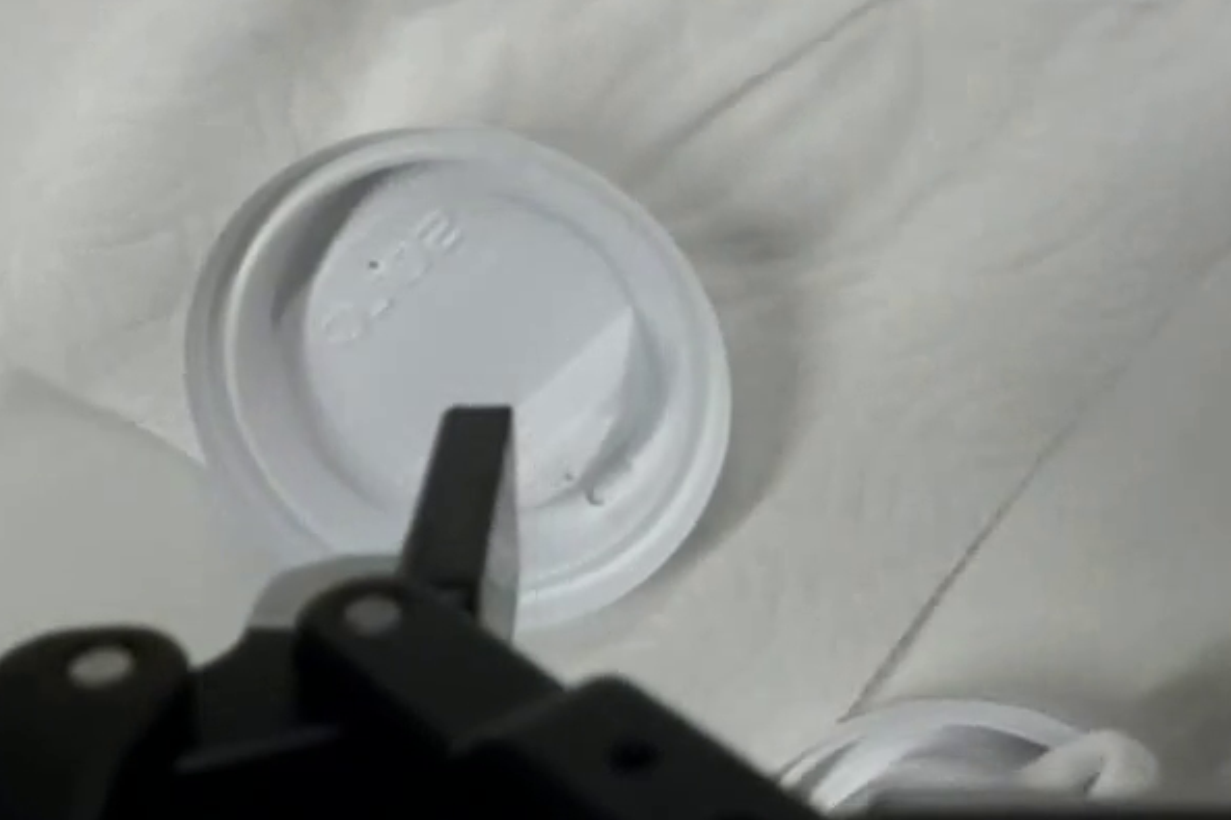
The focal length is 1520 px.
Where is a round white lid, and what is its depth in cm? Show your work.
Pixel: (447, 320)
Edge pixels: (194, 297), (727, 441)
Size in the image = sqrt((727 - 194)^2 + (441 - 297)^2) = 552 px
Physical size: about 10.0 cm
Depth = focal length * physical size / size in the image = 1520 * 10.0 / 552 = 27.5 cm
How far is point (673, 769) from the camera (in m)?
0.091
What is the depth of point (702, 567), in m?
0.284
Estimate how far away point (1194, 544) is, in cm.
27.0
